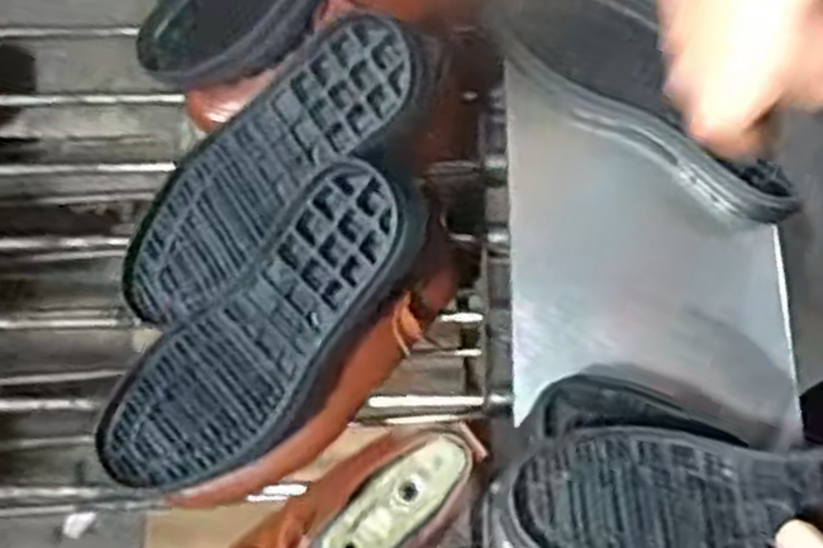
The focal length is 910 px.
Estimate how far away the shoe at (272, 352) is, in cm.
62.8
